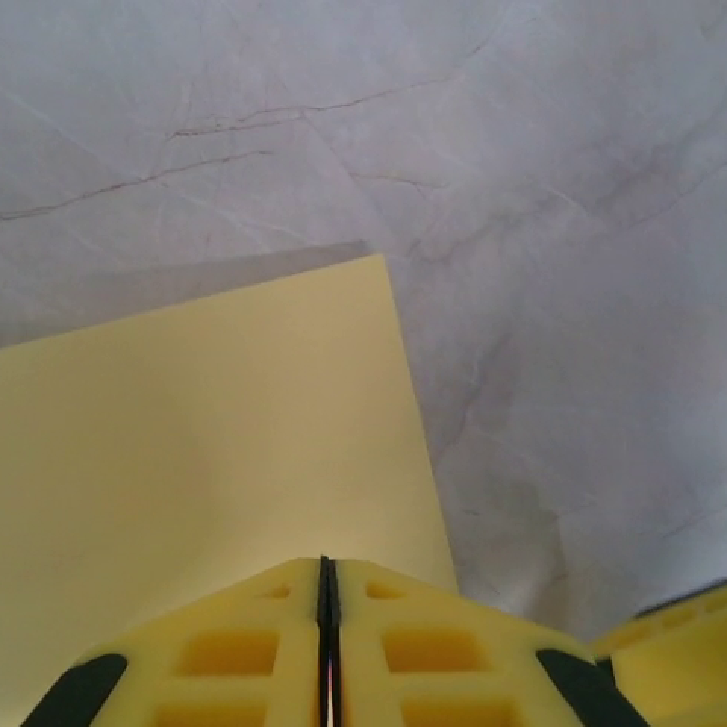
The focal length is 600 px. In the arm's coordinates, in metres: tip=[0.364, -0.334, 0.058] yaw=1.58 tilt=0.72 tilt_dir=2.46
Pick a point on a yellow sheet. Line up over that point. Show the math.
Yellow sheet: at (97, 476)
Where the gripper would land: (247, 547)
Offset right in the picture ≈ -0.030 m
Offset up in the picture ≈ 0.016 m
Picture right, in the arm's axes = (cos(yaw), sin(yaw)) = (cos(1.58), sin(1.58)) = (-0.009, 1.000)
Picture up, in the arm's axes = (-sin(yaw), cos(yaw)) = (-1.000, -0.009)
Move = offset right × picture right + offset up × picture up = -0.030 × (-0.009, 1.000) + 0.016 × (-1.000, -0.009) = (-0.016, -0.030) m
Target = tip + move = (0.364, -0.334) + (-0.016, -0.030) = (0.348, -0.364) m
Distance to move = √((-0.016)² + (-0.030)²) = 0.034 m
Lined up already (within 0.02 m)? 0.034 ≥ 0.02, so no
